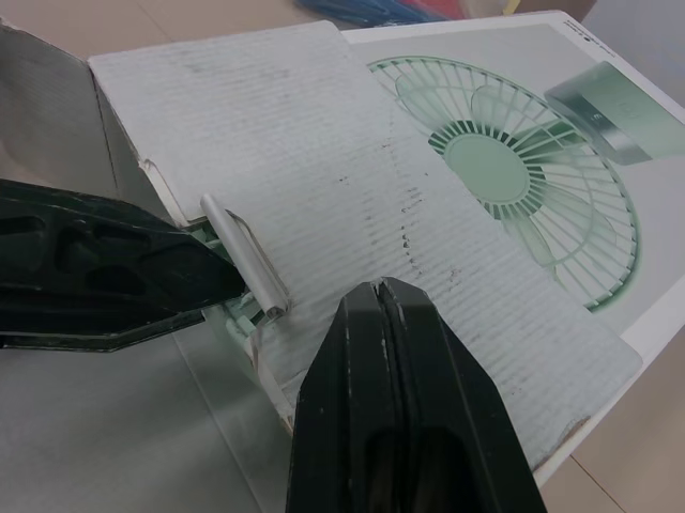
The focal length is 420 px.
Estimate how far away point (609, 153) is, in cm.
15.9
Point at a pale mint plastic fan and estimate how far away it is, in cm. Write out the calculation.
Pixel: (541, 179)
Edges: (425, 57), (632, 275)
Size in pixels = √((632 − 425)² + (275 − 57)²) = 301 px
Actual size ≈ 10.4 cm
Depth = focal length × actual size ÷ size in pixels = 420 × 10.4 ÷ 301 = 14.5 cm
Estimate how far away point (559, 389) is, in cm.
9.9
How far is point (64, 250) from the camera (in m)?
0.074
